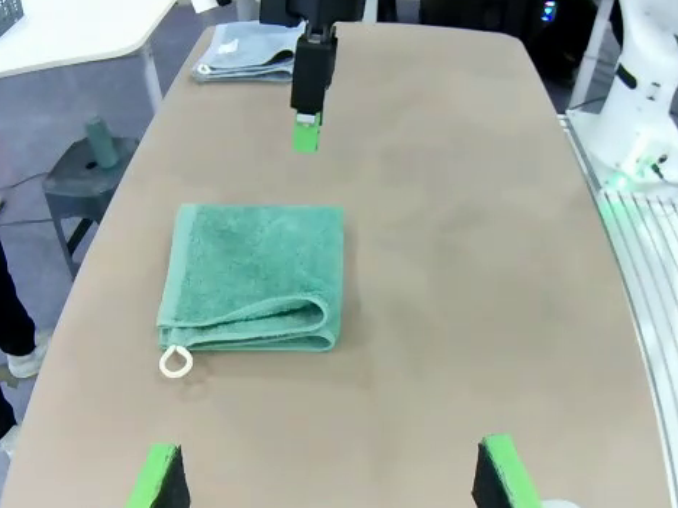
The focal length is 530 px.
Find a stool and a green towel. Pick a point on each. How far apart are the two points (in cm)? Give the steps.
Stool: pixel (78, 190), depth ≈ 131.5 cm
Green towel: pixel (255, 274), depth ≈ 53.0 cm
Gap in the image plane ≈ 68.4 cm
Depth gap = 131.5 − 53.0 = 78.5 cm
Distance = √(gap in the image plane² + depth gap²) = √(68.4² + 78.5²) = 104.1 cm
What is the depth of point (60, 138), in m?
2.183
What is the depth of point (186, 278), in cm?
51.4
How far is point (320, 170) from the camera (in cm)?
62.5
